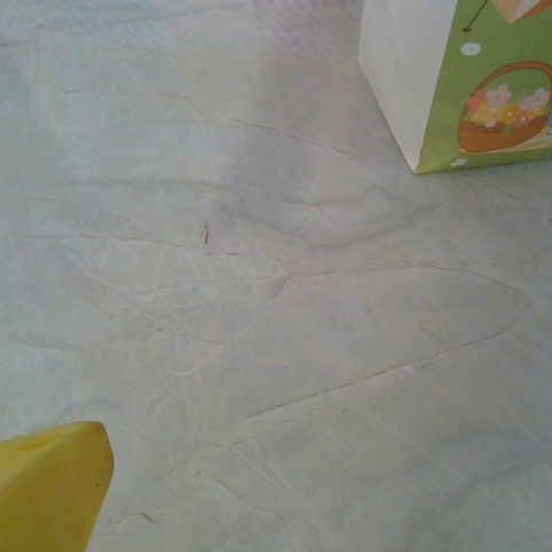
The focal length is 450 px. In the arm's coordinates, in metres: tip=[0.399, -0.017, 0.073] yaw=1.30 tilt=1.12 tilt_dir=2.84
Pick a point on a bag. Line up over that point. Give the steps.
Bag: pixel (481, 83)
Spot straight below the gripper: (325, 505)
Error right in the picture ≈ 0.059 m
Error up in the picture ≈ 0.143 m
Picture right, in the arm's axes = (cos(yaw), sin(yaw)) = (cos(1.30), sin(1.30)) = (0.267, 0.964)
Picture up, in the arm's axes = (-sin(yaw), cos(yaw)) = (-0.964, 0.267)
Move = error right × picture right + error up × picture up = 0.059 × (0.267, 0.964) + 0.143 × (-0.964, 0.267) = (-0.122, 0.095) m
New position = tip + move = (0.399, -0.017) + (-0.122, 0.095) = (0.277, 0.078) m
Length of the move = √((-0.122)² + 0.095²) = 0.155 m
Lined up before the move (within 0.02 m)? 0.155 ≥ 0.02, so no
